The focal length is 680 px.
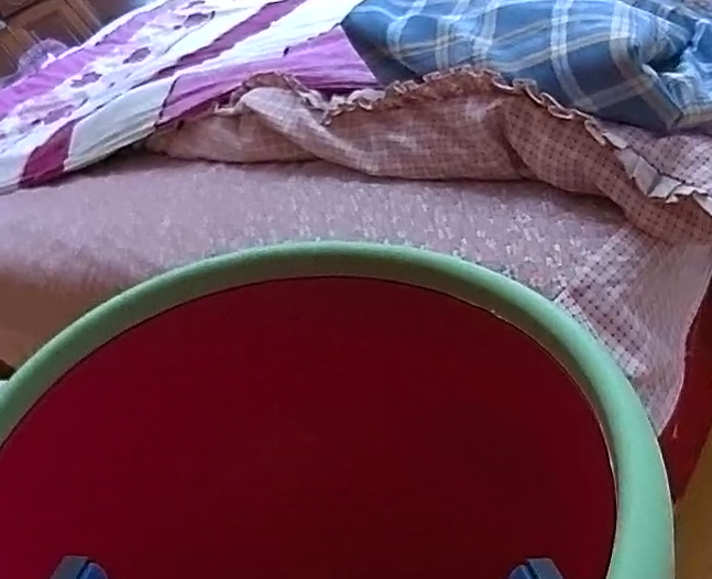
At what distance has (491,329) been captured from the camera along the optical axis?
0.22 m

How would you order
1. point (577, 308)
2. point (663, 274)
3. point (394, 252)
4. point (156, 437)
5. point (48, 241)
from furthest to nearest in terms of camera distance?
point (48, 241) > point (663, 274) > point (577, 308) > point (156, 437) > point (394, 252)

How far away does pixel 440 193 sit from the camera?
0.55 metres

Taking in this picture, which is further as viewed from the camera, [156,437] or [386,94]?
[386,94]

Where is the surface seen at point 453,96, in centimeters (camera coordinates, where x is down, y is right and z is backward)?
(-15.1, 7.6, -51.3)

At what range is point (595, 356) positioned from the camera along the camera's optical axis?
17.6 centimetres

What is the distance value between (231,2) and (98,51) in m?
0.44

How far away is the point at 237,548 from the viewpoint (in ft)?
0.94

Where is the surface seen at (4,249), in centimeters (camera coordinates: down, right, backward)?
(-7.6, -53.8, -95.4)

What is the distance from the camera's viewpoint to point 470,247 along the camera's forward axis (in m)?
0.48

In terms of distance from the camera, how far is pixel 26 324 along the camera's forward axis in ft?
3.25

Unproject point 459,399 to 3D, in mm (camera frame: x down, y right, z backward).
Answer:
(40, 38, -247)

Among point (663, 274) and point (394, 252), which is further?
point (663, 274)

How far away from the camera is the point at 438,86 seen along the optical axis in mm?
514

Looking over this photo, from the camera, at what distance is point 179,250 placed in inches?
26.76

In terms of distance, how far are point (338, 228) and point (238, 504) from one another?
1.066 ft

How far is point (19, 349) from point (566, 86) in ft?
3.38

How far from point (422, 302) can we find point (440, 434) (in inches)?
2.16

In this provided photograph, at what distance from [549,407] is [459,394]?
0.05 meters

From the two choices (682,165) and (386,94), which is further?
(386,94)

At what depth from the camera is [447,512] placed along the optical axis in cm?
26.9

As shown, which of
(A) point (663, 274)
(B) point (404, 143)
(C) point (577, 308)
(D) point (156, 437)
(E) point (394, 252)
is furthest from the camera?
(B) point (404, 143)

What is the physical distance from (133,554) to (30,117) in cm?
159.2
